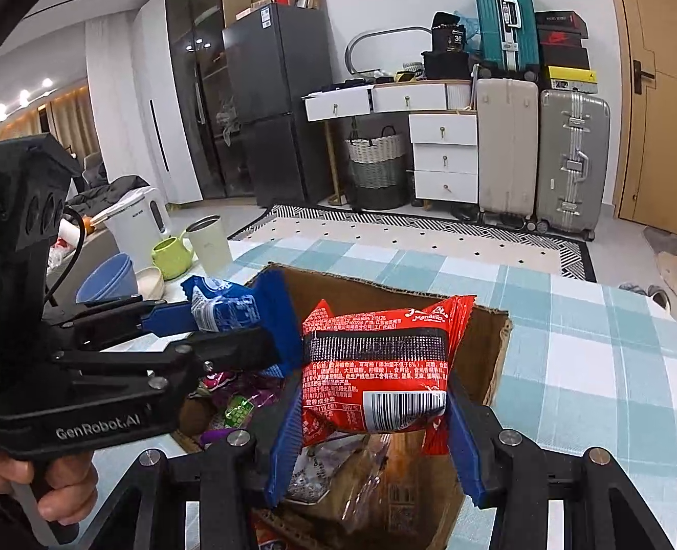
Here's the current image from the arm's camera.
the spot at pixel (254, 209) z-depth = 2606 mm
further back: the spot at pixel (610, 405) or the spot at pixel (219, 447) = The spot at pixel (610, 405)
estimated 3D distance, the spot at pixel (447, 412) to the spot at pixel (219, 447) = 73 mm
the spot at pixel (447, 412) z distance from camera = 94 mm
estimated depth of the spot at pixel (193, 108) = 2545 mm
